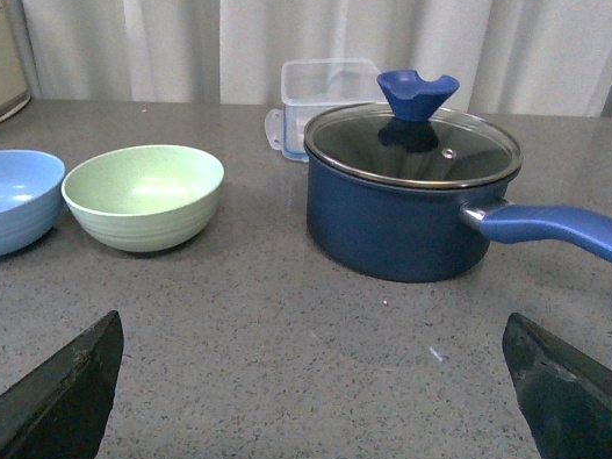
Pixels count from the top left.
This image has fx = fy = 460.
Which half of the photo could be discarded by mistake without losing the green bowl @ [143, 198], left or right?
right
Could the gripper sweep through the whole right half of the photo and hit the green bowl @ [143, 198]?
no
